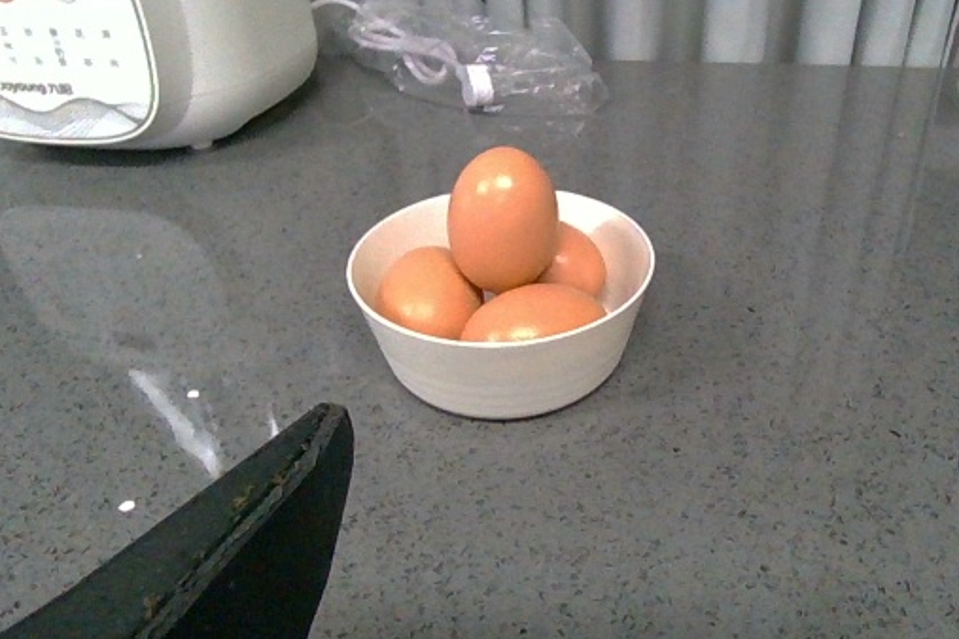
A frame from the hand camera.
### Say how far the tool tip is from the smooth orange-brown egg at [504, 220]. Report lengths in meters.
Roughly 0.183 m.

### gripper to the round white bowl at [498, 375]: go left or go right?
Left.

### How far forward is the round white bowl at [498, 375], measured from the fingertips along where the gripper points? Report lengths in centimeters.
Roughly 12.7 cm.

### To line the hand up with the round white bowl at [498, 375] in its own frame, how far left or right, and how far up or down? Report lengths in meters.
Left by 0.038 m and down by 0.093 m.

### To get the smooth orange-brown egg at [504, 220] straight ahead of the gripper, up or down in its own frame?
Down.

